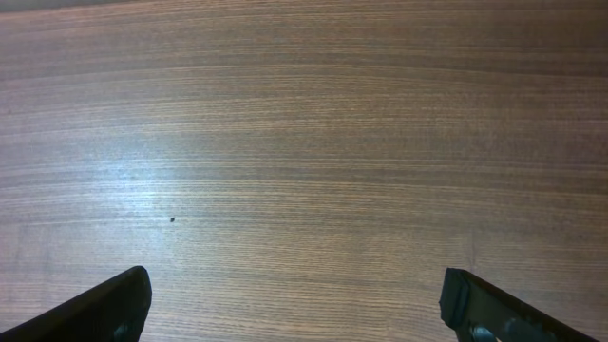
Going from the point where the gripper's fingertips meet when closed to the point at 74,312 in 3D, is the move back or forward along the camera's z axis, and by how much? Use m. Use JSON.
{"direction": "back", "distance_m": 0.030}

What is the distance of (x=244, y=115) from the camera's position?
34.2cm

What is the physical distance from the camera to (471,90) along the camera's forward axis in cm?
31.9

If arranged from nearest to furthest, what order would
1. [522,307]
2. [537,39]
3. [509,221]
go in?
1. [522,307]
2. [509,221]
3. [537,39]

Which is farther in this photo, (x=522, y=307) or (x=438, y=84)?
(x=438, y=84)

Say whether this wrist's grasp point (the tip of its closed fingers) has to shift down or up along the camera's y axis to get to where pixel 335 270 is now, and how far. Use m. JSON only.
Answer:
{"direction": "down", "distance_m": 0.063}

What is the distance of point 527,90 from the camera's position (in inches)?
12.29

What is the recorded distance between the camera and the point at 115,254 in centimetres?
32.9

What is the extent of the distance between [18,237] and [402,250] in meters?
0.421

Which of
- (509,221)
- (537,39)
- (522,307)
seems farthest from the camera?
(537,39)

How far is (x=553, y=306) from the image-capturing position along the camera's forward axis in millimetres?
273

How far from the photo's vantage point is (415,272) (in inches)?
11.49

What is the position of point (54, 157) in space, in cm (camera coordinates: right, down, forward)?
(-29.1, -1.6, 36.1)

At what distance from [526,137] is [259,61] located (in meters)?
0.291

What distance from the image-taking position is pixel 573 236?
11.10 inches

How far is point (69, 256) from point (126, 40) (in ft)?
0.865

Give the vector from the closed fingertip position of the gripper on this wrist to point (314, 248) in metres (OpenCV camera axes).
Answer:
(0.014, 0.043, 0.212)

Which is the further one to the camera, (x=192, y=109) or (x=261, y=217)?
(x=192, y=109)

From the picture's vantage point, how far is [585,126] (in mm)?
299

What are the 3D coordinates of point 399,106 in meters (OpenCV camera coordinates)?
(0.104, -0.067, 0.324)

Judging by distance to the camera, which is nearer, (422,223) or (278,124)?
(422,223)

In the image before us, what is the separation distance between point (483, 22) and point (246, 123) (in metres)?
0.280

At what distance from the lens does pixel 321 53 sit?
346mm

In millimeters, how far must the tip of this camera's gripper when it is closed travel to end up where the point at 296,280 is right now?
221

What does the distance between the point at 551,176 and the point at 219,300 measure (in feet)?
1.137

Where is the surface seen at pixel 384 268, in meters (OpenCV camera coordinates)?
(0.080, 0.094, 0.296)

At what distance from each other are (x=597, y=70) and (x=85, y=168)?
1.833ft
